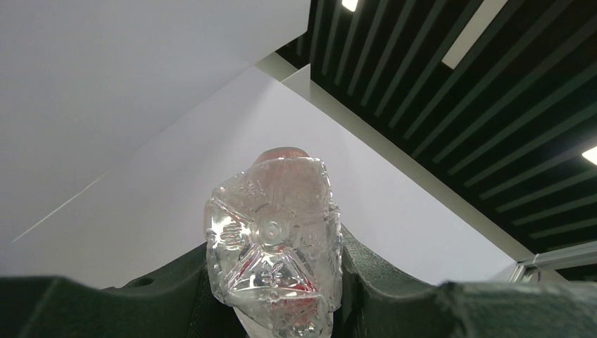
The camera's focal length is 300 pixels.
Where along the depth axis is pixel (132, 226), counting from the camera? No need to be exact.
Seen from the camera, pixel (132, 226) lies at a depth of 0.8 metres.
Where along the depth axis is pixel (103, 124), counting from the camera? No need to be exact.
Seen from the camera, pixel (103, 124) lies at a depth of 0.8 metres.
Where along the depth axis is pixel (562, 139), counting from the camera? No need to be exact.
Seen from the camera, pixel (562, 139) lies at a depth of 1.8 metres.
Where along the depth axis is pixel (495, 178), counting from the camera? No need to be exact.
Seen from the camera, pixel (495, 178) lies at a depth of 2.3 metres.
Where along the depth axis is pixel (448, 44), counting from the camera? No need to be exact.
Seen from the camera, pixel (448, 44) lies at a depth of 1.9 metres.
Where along the depth axis is pixel (360, 121), counting from the camera? No need to be exact.
Seen from the camera, pixel (360, 121) lies at a depth of 2.9 metres.
